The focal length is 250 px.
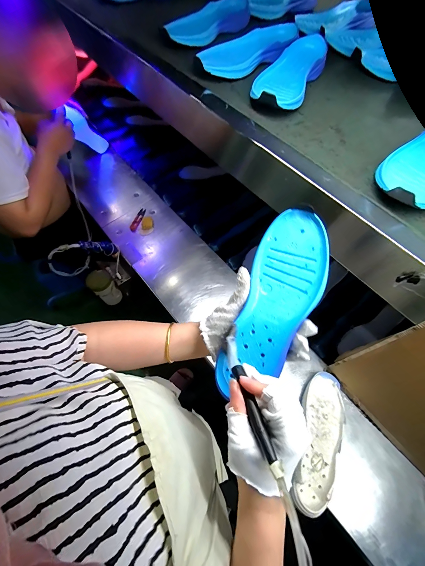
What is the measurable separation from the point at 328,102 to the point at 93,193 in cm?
84.7

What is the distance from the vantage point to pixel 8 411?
0.19 m

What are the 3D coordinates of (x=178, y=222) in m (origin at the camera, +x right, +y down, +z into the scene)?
(-0.123, -0.217, 0.891)

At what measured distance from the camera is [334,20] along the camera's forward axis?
2.169 feet

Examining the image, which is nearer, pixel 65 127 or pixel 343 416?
pixel 343 416

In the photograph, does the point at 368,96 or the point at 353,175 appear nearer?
the point at 353,175

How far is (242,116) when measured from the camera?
0.47 meters

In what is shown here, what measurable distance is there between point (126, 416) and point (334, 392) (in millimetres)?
566

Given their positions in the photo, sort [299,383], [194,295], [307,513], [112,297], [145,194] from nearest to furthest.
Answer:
[307,513]
[299,383]
[194,295]
[112,297]
[145,194]

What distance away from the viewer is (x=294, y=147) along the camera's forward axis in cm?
42.1

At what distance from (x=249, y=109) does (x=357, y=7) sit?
54.2 centimetres

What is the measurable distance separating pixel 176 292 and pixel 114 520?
60.7 cm

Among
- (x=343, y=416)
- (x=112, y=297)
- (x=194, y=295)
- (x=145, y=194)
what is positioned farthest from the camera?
(x=145, y=194)

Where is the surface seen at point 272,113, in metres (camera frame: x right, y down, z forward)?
(0.115, -0.324, 0.476)

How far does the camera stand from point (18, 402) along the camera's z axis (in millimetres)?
194

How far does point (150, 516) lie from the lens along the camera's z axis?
0.20 m

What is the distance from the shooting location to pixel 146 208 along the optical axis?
0.91m

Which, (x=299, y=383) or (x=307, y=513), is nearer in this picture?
(x=307, y=513)

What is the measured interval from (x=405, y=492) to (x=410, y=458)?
74 mm

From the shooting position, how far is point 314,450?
1.859 ft

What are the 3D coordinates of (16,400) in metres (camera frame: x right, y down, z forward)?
(-0.153, 0.092, 0.194)

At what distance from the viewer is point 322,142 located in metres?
0.43

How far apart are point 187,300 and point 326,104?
1.852ft
